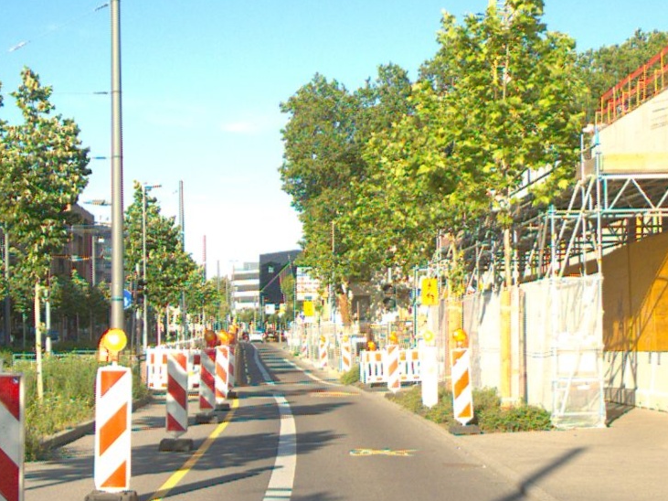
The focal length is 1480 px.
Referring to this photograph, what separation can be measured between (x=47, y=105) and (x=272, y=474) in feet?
46.2

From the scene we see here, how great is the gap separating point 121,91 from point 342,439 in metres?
18.3

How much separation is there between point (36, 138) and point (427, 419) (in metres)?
8.68

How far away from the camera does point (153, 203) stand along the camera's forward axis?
5159 centimetres

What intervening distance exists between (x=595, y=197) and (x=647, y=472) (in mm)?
9557

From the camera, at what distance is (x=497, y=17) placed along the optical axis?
2533 centimetres

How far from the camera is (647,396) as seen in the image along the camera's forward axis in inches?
1057

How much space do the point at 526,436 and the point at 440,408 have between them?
18.7 feet

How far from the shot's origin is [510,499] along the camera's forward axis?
13.7m

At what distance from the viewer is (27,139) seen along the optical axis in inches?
1077

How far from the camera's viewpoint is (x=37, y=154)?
91.4 feet

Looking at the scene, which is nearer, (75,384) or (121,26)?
(75,384)

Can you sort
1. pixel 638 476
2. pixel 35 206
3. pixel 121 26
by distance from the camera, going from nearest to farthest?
pixel 638 476
pixel 35 206
pixel 121 26

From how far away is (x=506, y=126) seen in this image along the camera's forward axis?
24.7 meters

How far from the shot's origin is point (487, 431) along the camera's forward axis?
72.8 ft

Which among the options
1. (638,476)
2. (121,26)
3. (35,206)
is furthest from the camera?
(121,26)

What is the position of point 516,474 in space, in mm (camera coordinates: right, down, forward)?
(1947, 2280, 15622)

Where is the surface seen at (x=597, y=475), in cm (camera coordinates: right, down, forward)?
(269, 219, 1493)

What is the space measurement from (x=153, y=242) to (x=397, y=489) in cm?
3762

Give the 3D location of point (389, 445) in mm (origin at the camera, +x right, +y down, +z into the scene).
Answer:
(761, 2547, 20093)

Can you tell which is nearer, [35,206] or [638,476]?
[638,476]

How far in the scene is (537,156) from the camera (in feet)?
82.1
